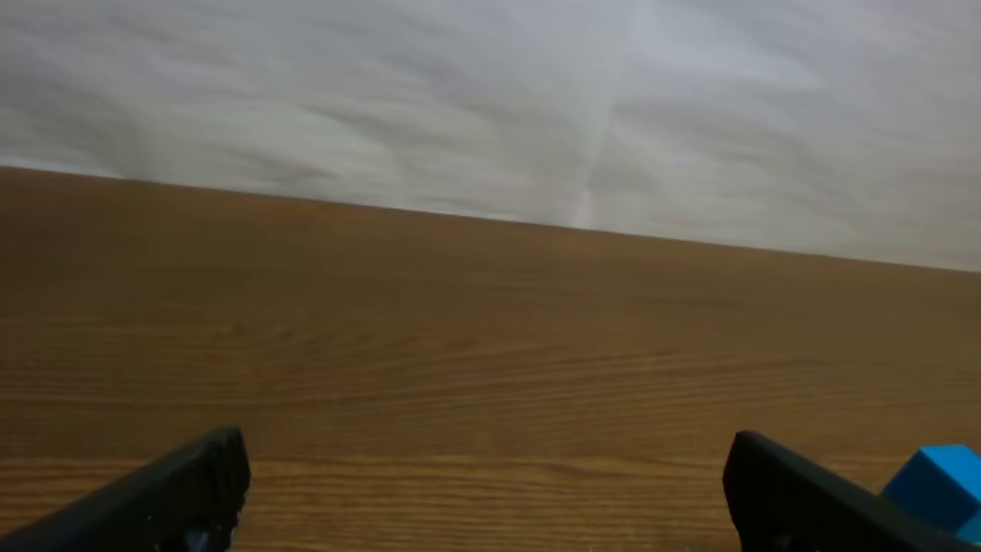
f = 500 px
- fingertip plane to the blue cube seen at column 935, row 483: 85 mm
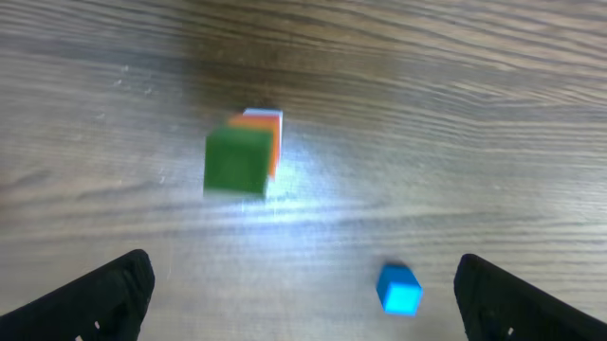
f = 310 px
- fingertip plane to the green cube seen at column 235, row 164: 39 mm
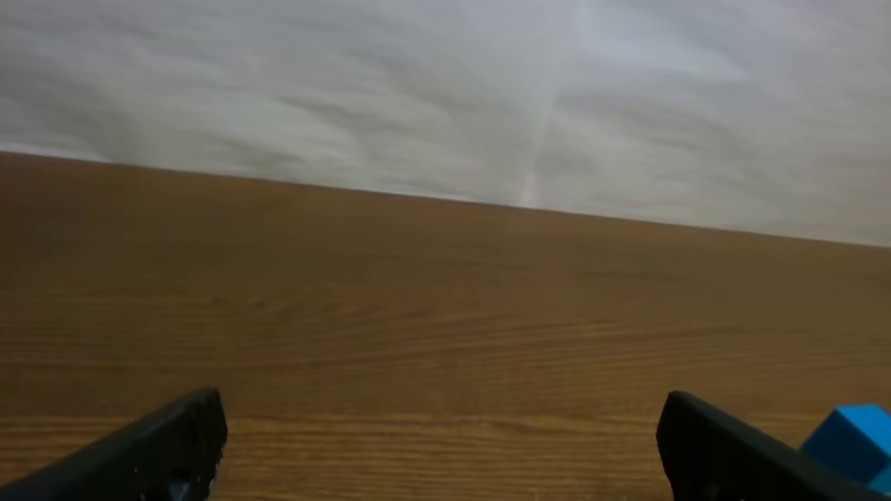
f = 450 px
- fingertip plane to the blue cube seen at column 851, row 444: 83 mm
